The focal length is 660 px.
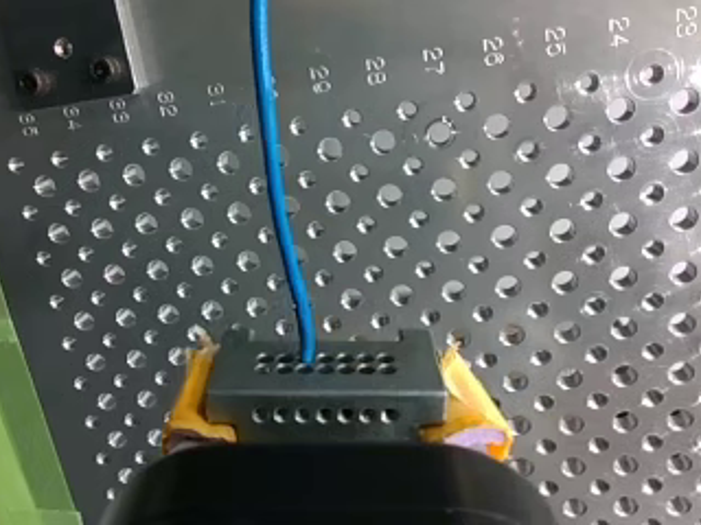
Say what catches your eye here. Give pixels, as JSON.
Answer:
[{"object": "blue cable", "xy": [279, 197]}]

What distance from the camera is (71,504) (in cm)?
31.9

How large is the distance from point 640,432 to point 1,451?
0.954 ft

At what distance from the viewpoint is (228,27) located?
238 millimetres

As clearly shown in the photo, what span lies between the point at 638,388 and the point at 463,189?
10.4 centimetres

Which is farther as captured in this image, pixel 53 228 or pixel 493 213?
pixel 53 228

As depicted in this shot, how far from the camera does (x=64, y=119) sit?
0.256m

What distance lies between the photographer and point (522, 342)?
0.260 meters

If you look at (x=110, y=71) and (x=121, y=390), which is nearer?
(x=110, y=71)

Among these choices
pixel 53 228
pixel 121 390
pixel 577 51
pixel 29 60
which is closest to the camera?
pixel 577 51

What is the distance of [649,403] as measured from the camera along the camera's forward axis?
0.263m

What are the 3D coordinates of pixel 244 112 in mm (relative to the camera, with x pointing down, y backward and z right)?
(-56, -246, -40)

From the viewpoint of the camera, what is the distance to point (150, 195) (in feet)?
0.859

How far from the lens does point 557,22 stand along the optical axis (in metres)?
0.224

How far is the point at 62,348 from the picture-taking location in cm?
29.0

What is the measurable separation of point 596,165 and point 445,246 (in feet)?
0.194

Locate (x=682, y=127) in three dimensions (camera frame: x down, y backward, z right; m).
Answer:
(-0.045, -0.230, 0.111)
